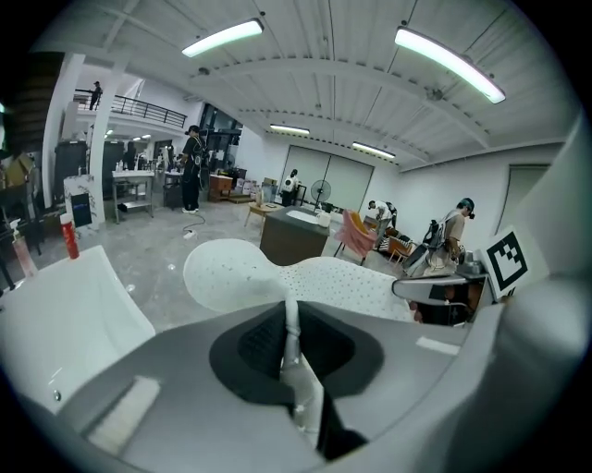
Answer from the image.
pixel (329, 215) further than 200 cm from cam No.
